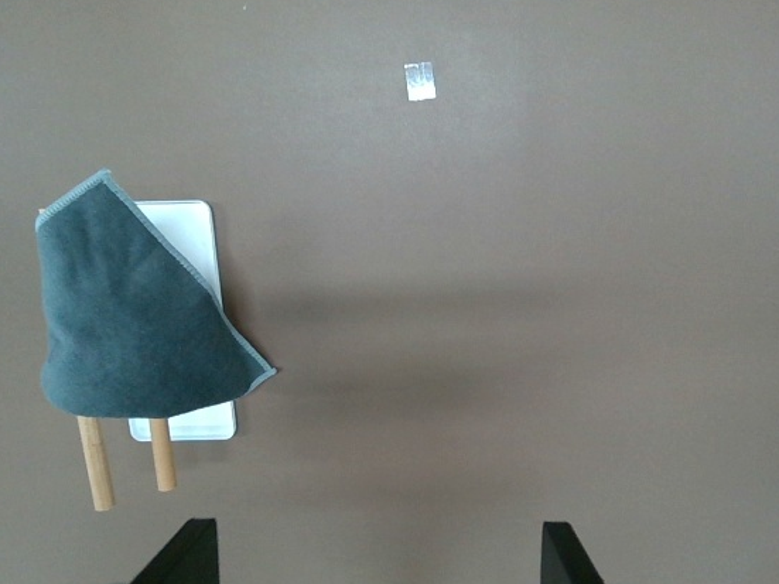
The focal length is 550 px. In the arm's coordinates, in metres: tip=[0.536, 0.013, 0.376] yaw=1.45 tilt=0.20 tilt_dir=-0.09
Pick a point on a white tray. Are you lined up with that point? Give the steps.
White tray: pixel (184, 222)
Where the gripper would land: (402, 276)
Offset right in the picture ≈ -0.204 m
Offset up in the picture ≈ 0.058 m
Picture right, in the arm's axes = (cos(yaw), sin(yaw)) = (cos(1.45), sin(1.45)) = (0.121, 0.993)
Picture up, in the arm's axes = (-sin(yaw), cos(yaw)) = (-0.993, 0.121)
Move = offset right × picture right + offset up × picture up = -0.204 × (0.121, 0.993) + 0.058 × (-0.993, 0.121) = (-0.082, -0.196) m
New position = tip + move = (0.536, 0.013) + (-0.082, -0.196) = (0.454, -0.183) m
Distance to move = √((-0.082)² + (-0.196)²) = 0.212 m
Lined up (within 0.02 m)? 0.212 ≥ 0.02, so no
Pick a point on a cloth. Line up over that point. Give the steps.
Cloth: pixel (144, 342)
Where the gripper would land: (402, 276)
Offset right in the picture ≈ -0.201 m
Offset up in the picture ≈ -0.023 m
Picture right, in the arm's axes = (cos(yaw), sin(yaw)) = (cos(1.45), sin(1.45)) = (0.121, 0.993)
Picture up, in the arm's axes = (-sin(yaw), cos(yaw)) = (-0.993, 0.121)
Move = offset right × picture right + offset up × picture up = -0.201 × (0.121, 0.993) + (-0.023) × (-0.993, 0.121) = (-0.001, -0.202) m
New position = tip + move = (0.536, 0.013) + (-0.001, -0.202) = (0.535, -0.189) m
Distance to move = √((-0.001)² + (-0.202)²) = 0.202 m
Lined up already (within 0.02 m)? 0.202 ≥ 0.02, so no
